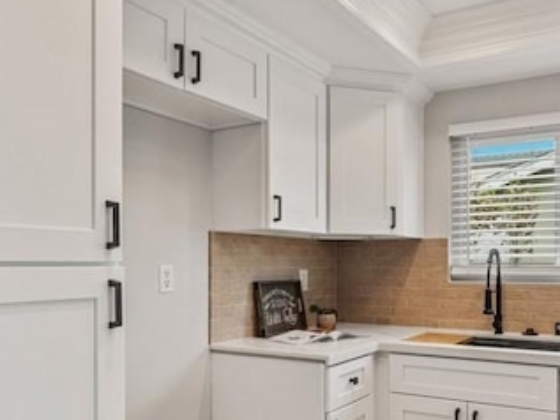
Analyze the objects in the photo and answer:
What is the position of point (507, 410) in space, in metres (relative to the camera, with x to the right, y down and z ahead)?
(0.97, 0.86, 2.10)

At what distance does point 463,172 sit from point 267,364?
5.23 ft

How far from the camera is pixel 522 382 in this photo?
6.82ft

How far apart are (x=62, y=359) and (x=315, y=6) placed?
1539 mm

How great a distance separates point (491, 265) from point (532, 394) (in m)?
0.93

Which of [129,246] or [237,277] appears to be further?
[237,277]

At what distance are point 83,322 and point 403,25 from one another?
77.1 inches

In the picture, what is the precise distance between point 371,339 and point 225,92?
1.31 m

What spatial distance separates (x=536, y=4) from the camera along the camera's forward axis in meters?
2.39

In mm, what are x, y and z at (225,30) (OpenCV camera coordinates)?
(-191, -683, 2203)

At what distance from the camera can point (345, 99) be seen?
2.83 metres

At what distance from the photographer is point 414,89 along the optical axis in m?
2.94

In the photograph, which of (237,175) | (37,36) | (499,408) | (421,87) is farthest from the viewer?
(421,87)

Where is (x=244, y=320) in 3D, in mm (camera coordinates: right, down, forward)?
(-162, 553, 2680)

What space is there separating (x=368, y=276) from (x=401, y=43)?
1394 mm

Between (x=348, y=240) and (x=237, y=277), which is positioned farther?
(x=348, y=240)

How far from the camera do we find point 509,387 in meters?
2.11

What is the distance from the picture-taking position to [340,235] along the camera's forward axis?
2.86m

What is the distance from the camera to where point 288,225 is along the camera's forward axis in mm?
2487

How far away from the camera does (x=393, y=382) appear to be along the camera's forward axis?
95.2 inches

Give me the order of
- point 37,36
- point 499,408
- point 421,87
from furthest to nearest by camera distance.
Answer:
1. point 421,87
2. point 499,408
3. point 37,36

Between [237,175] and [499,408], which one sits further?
[237,175]

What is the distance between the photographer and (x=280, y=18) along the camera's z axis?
88.9 inches
